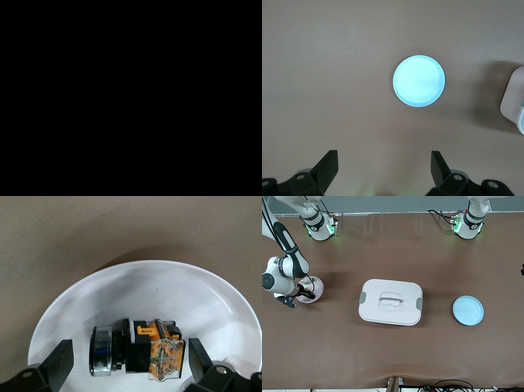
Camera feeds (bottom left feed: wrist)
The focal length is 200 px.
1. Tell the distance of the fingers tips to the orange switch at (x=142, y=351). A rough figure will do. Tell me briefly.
approx 29 millimeters
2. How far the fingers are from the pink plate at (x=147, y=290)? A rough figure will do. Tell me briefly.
Something like 48 millimeters.
